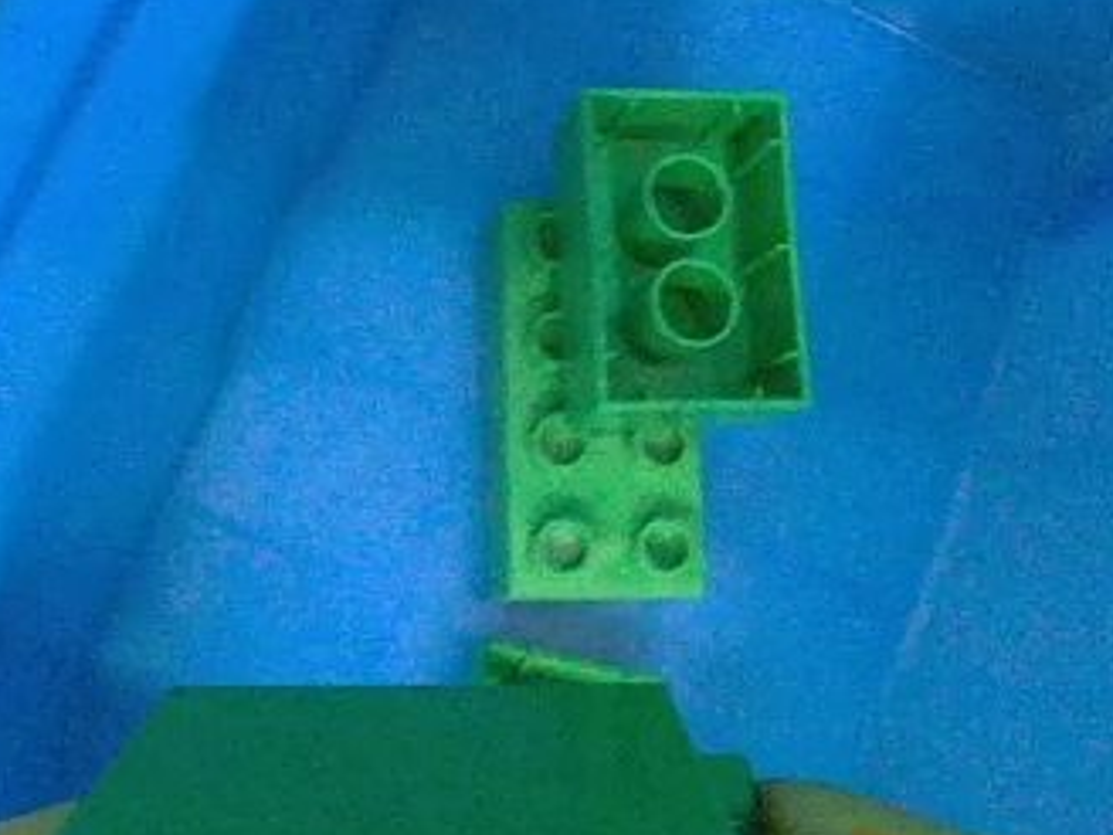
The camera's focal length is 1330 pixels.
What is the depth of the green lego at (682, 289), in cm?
19.8
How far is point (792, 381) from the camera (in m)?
0.193
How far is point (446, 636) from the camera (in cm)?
22.0
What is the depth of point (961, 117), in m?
0.247
